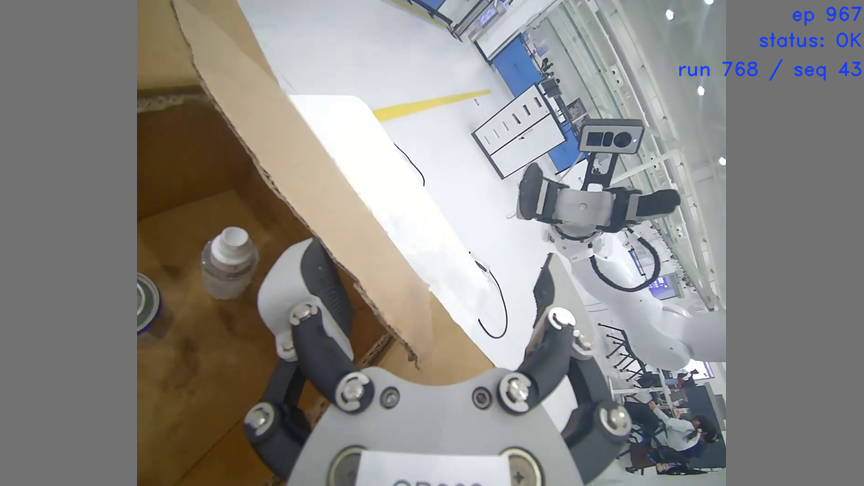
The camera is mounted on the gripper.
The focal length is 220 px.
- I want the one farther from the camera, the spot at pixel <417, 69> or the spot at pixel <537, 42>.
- The spot at pixel <537, 42>
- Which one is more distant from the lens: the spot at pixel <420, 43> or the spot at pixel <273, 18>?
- The spot at pixel <420, 43>
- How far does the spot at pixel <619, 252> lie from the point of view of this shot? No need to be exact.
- Around 0.4 m
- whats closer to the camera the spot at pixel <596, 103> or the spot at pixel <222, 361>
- The spot at pixel <222, 361>
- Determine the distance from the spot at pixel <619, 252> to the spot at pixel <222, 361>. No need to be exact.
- Around 0.5 m
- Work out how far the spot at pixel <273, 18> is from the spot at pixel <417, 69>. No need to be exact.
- Around 1.4 m
